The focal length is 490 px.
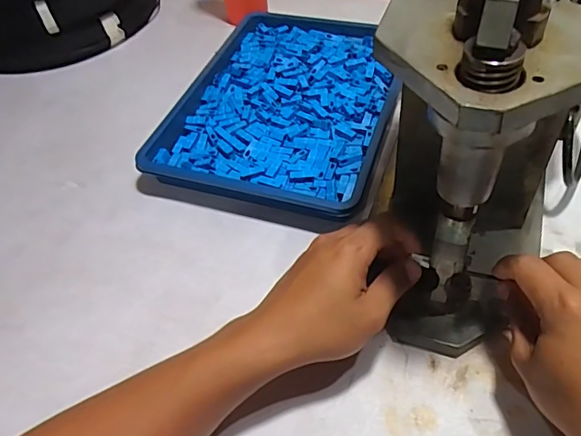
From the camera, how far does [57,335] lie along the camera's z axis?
0.425 metres

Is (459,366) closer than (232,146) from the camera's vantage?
Yes

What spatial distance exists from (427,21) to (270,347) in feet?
0.734

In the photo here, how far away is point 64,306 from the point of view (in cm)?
44.3

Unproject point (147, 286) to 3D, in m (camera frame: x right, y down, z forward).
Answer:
(-0.130, 0.062, 0.451)

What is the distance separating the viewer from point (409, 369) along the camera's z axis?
37.6cm

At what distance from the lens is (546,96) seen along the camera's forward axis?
0.233 m

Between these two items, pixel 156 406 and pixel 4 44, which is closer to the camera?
pixel 156 406

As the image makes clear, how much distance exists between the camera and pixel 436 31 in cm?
27.7

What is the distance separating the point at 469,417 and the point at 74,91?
1.974ft

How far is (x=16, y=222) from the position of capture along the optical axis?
0.512 meters

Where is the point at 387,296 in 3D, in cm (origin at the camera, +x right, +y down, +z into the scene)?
(6.9, 5.6, 34.5)

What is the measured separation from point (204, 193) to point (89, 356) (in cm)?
19.2

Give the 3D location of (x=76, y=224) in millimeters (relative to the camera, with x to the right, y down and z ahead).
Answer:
(-218, 7, 509)

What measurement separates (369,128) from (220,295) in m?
0.240

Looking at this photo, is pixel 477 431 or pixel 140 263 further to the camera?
pixel 140 263

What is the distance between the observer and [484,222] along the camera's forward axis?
43.4 centimetres

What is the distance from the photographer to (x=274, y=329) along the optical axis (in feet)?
1.058

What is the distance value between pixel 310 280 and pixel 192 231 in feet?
0.626

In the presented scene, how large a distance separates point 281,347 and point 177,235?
8.23 inches

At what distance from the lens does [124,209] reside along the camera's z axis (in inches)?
20.49

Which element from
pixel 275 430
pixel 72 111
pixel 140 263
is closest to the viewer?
pixel 275 430

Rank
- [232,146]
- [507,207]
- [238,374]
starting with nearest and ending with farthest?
1. [238,374]
2. [507,207]
3. [232,146]
